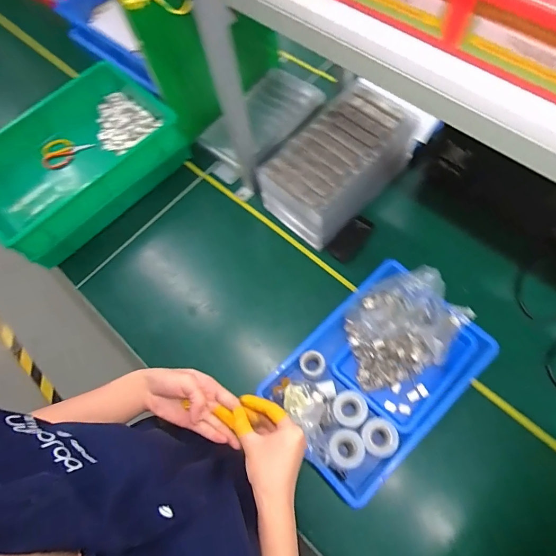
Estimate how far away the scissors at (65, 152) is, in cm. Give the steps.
Edge pixels: (42, 147), (95, 147)
Actual span parallel to the image plane ≈ 12.7 cm
Span in the image = 95 − 42 = 53 px
Focal length ≈ 380 px
Depth = focal length × actual span ÷ span in the image = 380 × 12.7 ÷ 53 = 91.1 cm
